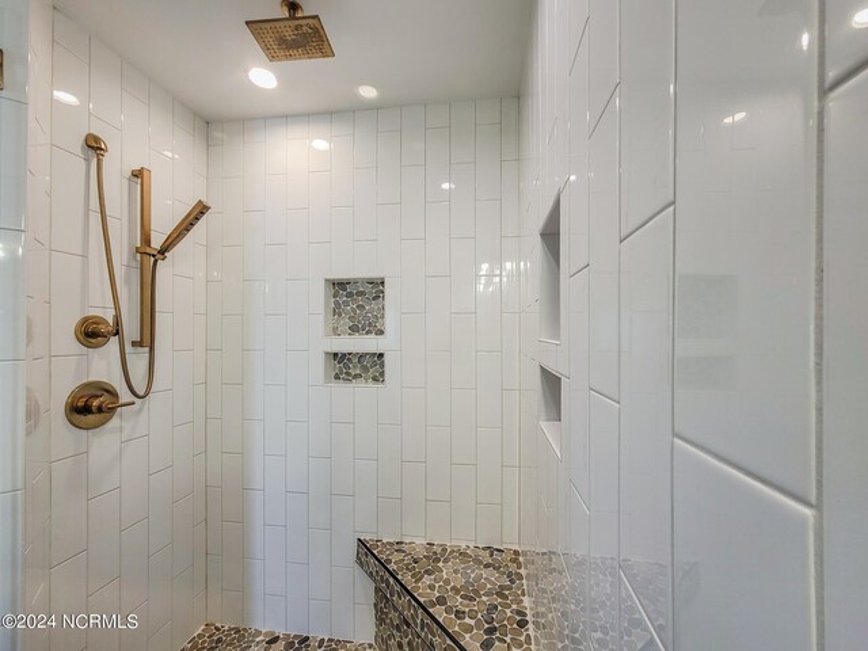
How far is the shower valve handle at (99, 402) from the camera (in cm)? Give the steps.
Endpoints: (68, 422), (115, 387)
True size ≈ 20.7 cm
Apparent size = √((115 − 68)² + (422 − 387)²) = 59 px
Focal length ≈ 380 px
Depth = focal length × true size / apparent size = 380 × 20.7 / 59 = 133.3 cm
